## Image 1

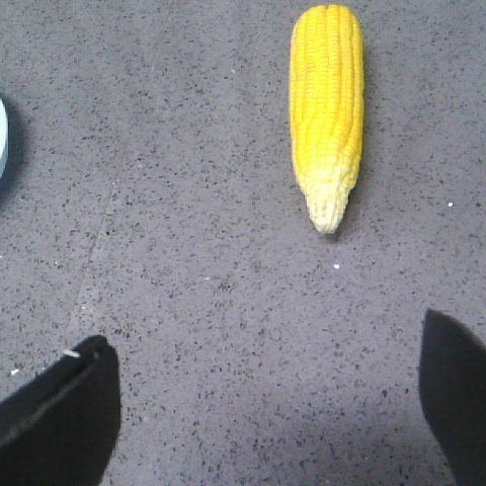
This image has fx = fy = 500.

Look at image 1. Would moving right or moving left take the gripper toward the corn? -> Right.
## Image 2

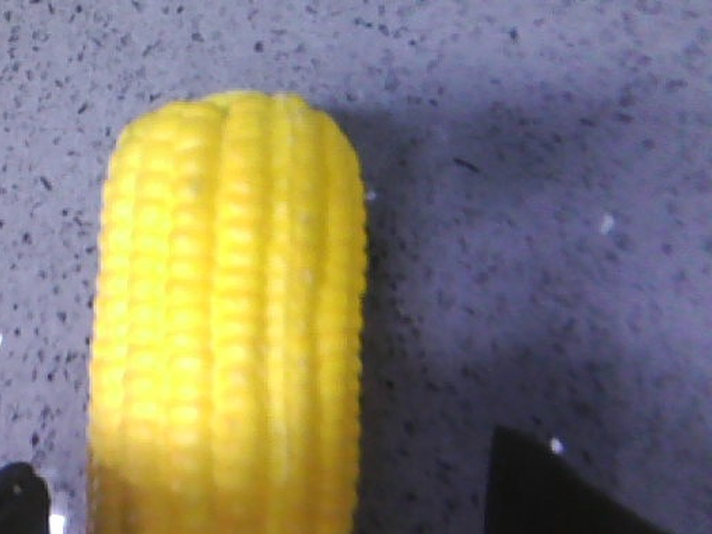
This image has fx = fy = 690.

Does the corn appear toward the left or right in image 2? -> Left.
